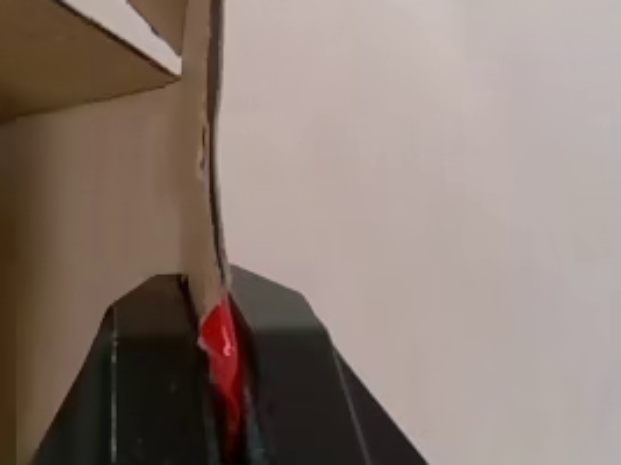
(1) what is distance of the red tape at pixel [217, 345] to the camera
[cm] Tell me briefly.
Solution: It's 7.2 centimeters away.
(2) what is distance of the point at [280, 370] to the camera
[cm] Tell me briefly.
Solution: It's 7.0 centimeters away.
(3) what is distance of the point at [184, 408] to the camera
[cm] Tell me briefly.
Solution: It's 6.6 centimeters away.
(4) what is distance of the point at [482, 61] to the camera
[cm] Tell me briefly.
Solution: It's 19.2 centimeters away.
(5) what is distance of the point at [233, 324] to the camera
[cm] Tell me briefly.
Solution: It's 7.4 centimeters away.
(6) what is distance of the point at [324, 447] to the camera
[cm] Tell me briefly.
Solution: It's 6.6 centimeters away.
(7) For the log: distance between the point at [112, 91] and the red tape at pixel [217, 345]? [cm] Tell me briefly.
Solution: Close to 7.5 centimeters.
